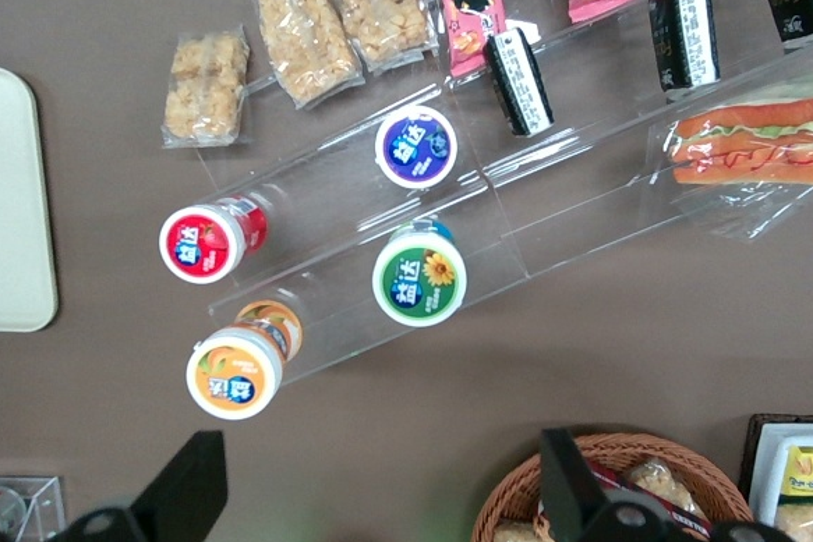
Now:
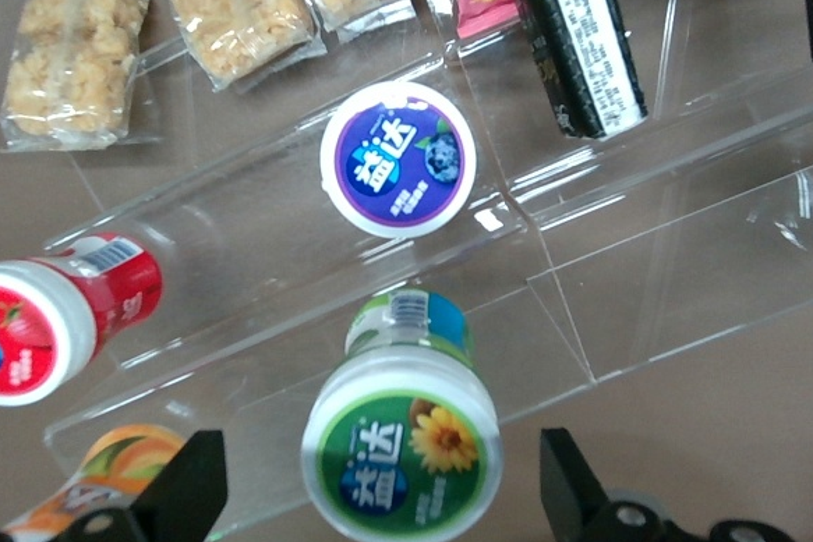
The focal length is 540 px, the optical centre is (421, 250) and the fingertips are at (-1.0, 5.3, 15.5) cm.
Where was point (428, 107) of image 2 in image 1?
[432, 119]
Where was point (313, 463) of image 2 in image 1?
[378, 280]
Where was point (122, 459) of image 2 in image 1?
[261, 312]
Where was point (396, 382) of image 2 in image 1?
[416, 241]
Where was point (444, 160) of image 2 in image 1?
[440, 146]
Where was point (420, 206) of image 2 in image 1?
[427, 170]
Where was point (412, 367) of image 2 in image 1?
[424, 235]
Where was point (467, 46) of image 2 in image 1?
[456, 81]
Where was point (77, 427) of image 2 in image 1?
[228, 303]
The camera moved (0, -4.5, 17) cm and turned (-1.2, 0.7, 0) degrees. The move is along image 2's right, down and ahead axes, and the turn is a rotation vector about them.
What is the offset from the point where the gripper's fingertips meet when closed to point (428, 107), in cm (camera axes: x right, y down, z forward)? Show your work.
Match in image 1: (432, 119)
Lens distortion: small
Without the rotation = (432, 119) rotated by (1.2, -0.7, 0) degrees = (425, 107)
Shift in x = 425 - 428 = -3 px, too small to triangulate
Depth ≈ 18.3 cm
Right of the camera = (x - centre x) × depth / focal length = (428 - 421) × 18.3 / 540 = 0.2 cm
Down from the camera = (y - centre y) × depth / focal length = (107 - 250) × 18.3 / 540 = -4.8 cm
Offset = (right, down, depth) - fingertips = (0.2, -4.8, 18.3) - (-1.0, 5.3, 15.5) = (1.2, -10.1, 2.8) cm
If I closed now, would that point be between the fingertips? no
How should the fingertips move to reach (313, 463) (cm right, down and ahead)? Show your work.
Match in image 1: (378, 280)
Lens distortion: small
Without the rotation = (378, 280) rotated by (1.2, -0.7, 0) degrees = (371, 269)
Shift in y = 269 - 463 = -194 px
Pixels from centre = 269 - 250 = 19 px
Depth = (focal length × move down - pixels from centre × move ahead) / shift = (540 × (-4.5) - 19 × 17) / (-194) = (-2430 - 323) / (-194) = -2753 / (-194) = 14.2 cm
Right of the camera = (x - centre x) × depth / focal length = (313 - 421) × 14.2 / 540 = -2.8 cm
Down from the camera = (y - centre y) × depth / focal length = (463 - 250) × 14.2 / 540 = 5.6 cm
Offset = (right, down, depth) - fingertips = (-2.8, 5.6, 14.2) - (-1.0, 5.3, 15.5) = (-1.8, 0.3, -1.3) cm
If I closed now, would that point be between the fingertips? yes
